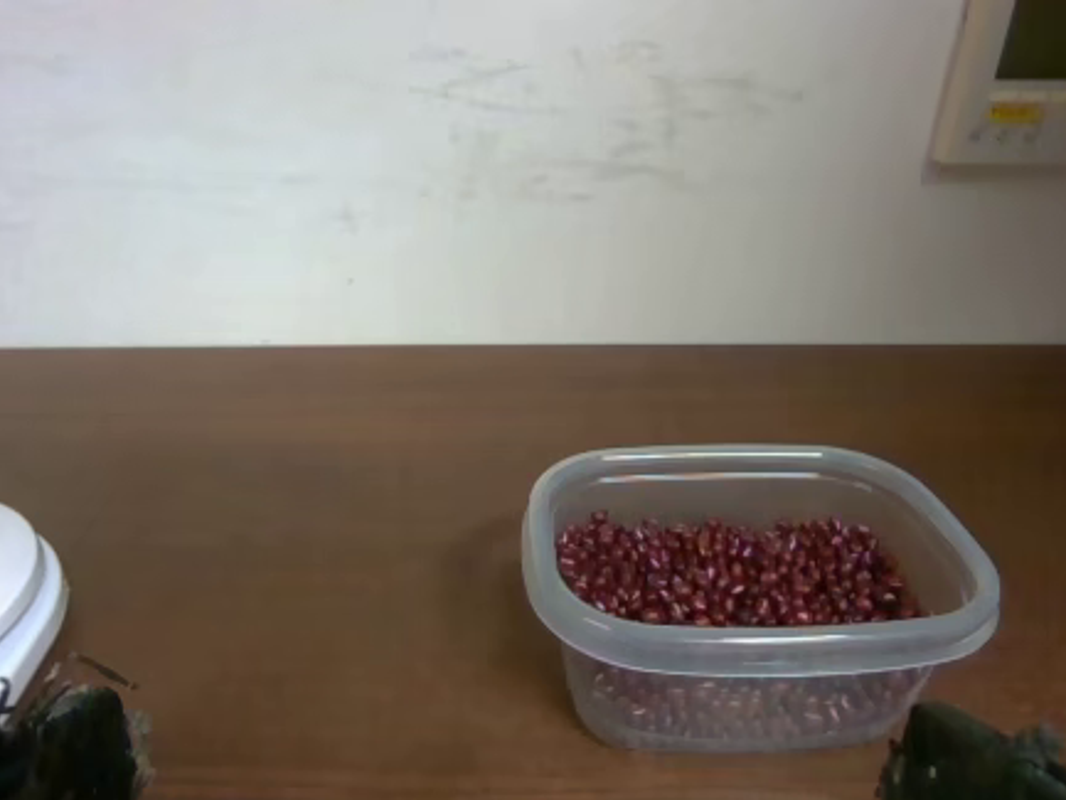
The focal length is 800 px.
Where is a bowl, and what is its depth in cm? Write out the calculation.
Position in the image: (678, 688)
Opposite edges: (530, 599), (998, 599)
Size in pixels = 998 - 530 = 468 px
Real size: about 15.3 cm
Depth = focal length * real size / size in pixels = 800 * 15.3 / 468 = 26.2 cm
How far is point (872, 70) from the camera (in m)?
0.530
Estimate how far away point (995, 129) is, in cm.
54.3
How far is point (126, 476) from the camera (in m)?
0.454
